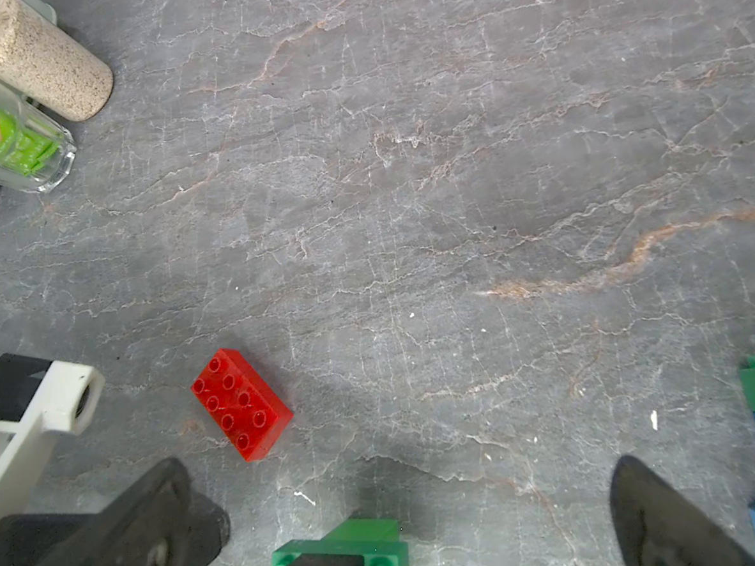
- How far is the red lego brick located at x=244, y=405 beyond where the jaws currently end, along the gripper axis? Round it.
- 0.13 meters
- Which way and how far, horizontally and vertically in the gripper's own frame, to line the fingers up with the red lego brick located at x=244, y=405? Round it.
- Left by 0.10 meters; down by 0.12 meters
